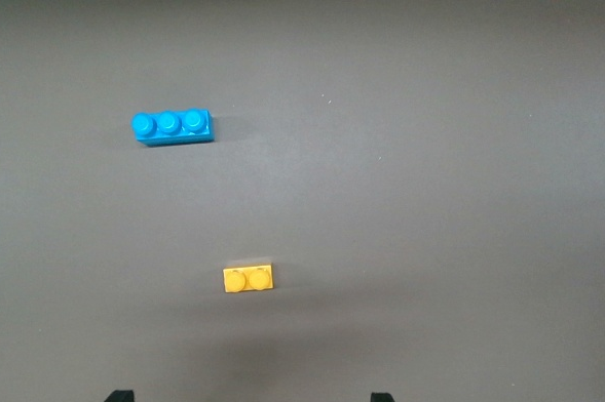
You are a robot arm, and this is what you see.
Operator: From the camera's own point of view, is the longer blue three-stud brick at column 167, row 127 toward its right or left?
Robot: Left.
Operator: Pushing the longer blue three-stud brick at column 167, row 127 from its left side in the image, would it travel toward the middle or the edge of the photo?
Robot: The middle.
